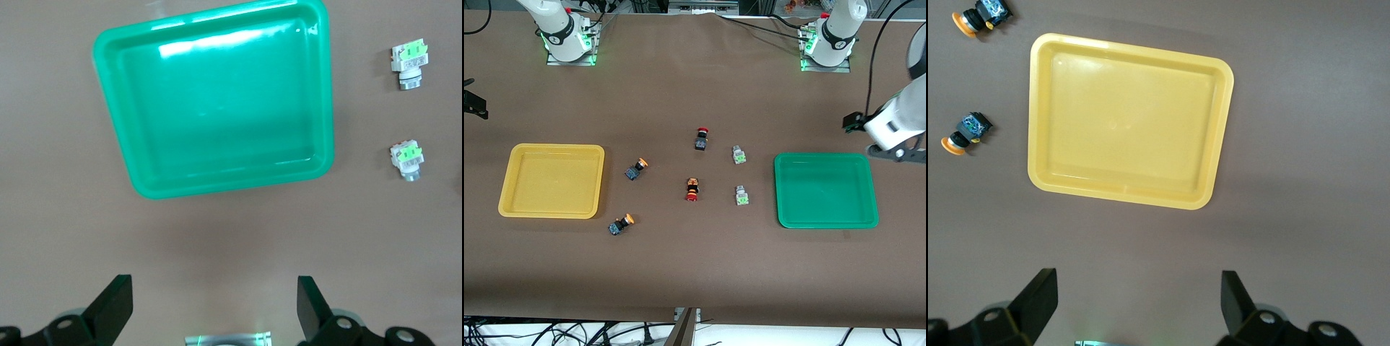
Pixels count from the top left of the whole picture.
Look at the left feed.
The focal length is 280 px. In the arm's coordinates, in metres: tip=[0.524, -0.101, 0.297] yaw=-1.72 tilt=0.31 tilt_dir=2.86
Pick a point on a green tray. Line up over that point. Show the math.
Green tray: pixel (216, 188)
Spot straight below the gripper: (234, 139)
Gap right in the image ≈ -0.028 m
Gap up in the image ≈ -0.074 m
Image right, in the arm's axes = (cos(yaw), sin(yaw)) = (cos(-1.72), sin(-1.72)) = (-0.149, -0.989)
Image up, in the arm's axes = (-sin(yaw), cos(yaw)) = (0.989, -0.149)
Move = gap right × image right + gap up × image up = -0.028 × (-0.149, -0.989) + (-0.074) × (0.989, -0.149) = (-0.069, 0.039) m
Goal = tip + move = (0.524, -0.101) + (-0.069, 0.039) = (0.455, -0.062) m
Distance to move = √((-0.069)² + 0.039²) = 0.079 m
Already lined up (within 0.02 m)? 0.079 ≥ 0.02, so no
